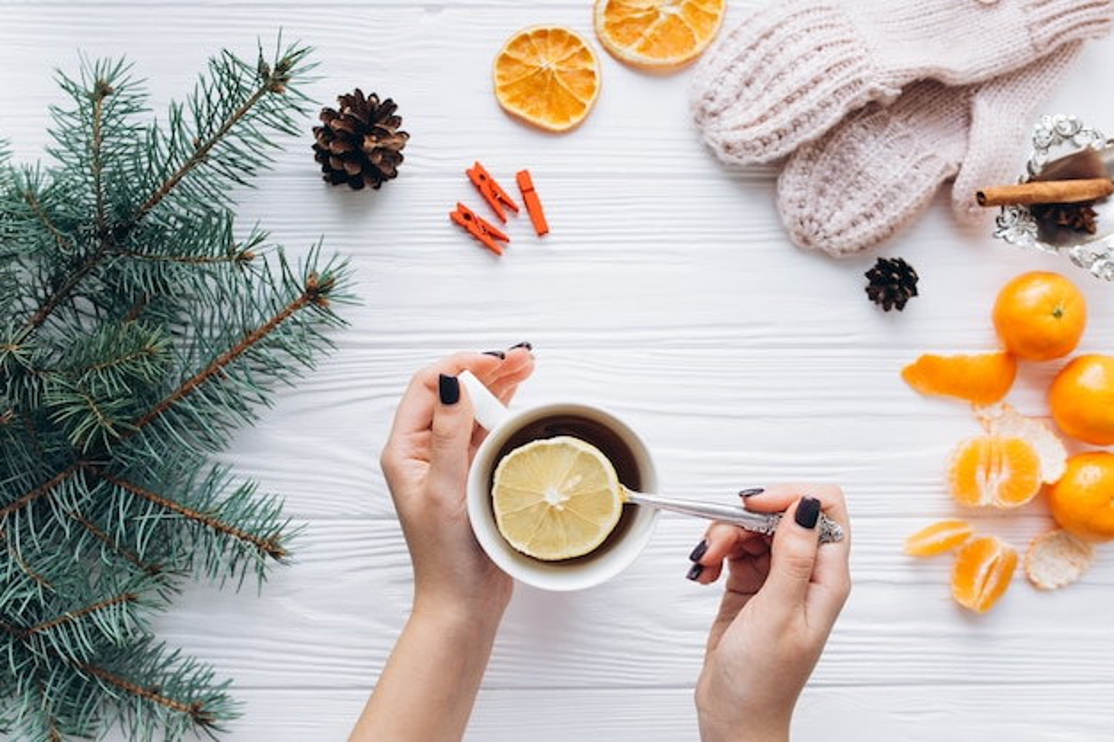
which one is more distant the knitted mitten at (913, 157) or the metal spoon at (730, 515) the knitted mitten
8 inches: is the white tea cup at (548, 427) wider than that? no
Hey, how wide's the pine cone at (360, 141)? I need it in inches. approx. 2.0 inches
